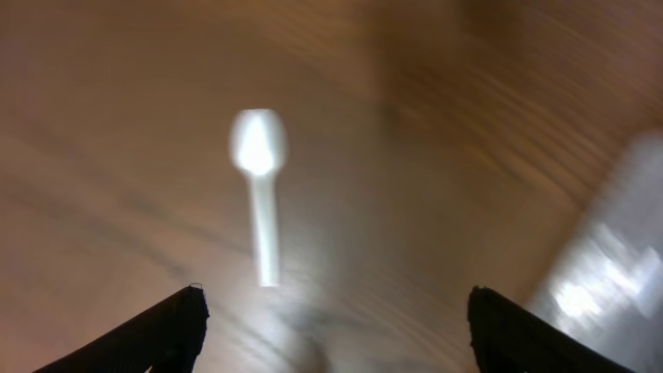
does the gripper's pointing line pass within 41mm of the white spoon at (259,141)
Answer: nope
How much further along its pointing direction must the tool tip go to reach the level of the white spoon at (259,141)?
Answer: about 9.1in
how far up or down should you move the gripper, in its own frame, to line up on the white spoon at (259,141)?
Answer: down: 1.1in
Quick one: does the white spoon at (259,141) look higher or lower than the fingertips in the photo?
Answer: higher
